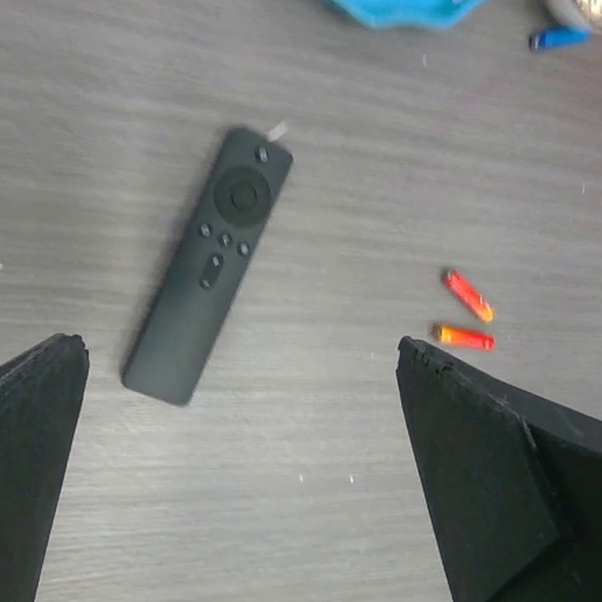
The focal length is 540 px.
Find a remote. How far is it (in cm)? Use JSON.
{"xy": [187, 314], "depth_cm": 28.1}
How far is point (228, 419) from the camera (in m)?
0.31
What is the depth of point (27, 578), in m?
0.11
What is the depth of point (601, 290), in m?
0.39
